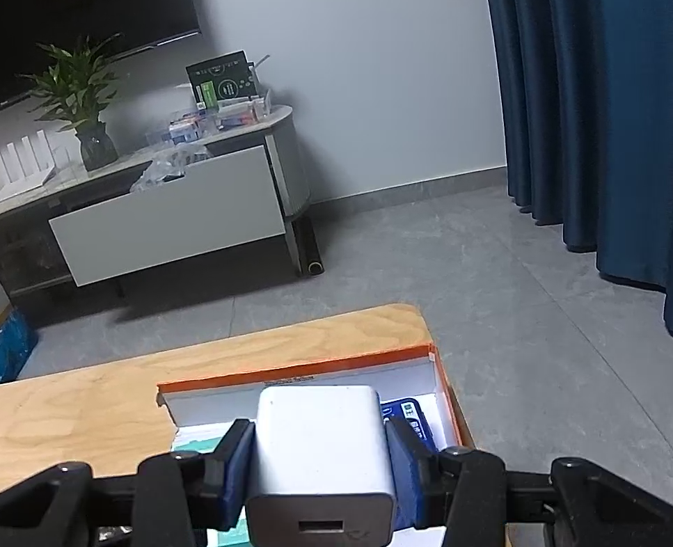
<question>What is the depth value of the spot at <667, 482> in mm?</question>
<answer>640 mm</answer>
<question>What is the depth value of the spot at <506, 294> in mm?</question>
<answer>1197 mm</answer>
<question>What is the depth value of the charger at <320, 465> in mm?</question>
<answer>115 mm</answer>
